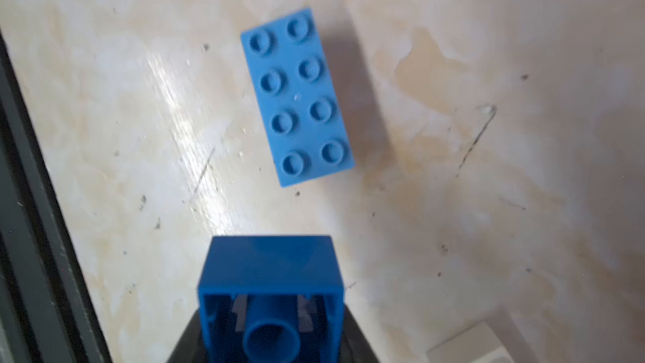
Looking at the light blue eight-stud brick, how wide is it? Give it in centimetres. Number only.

3.1

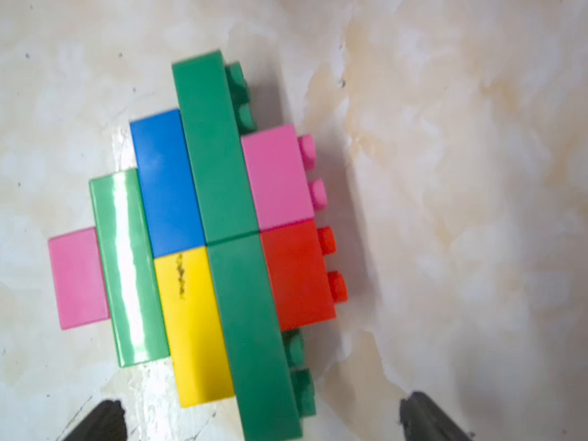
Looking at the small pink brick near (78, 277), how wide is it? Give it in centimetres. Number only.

1.9

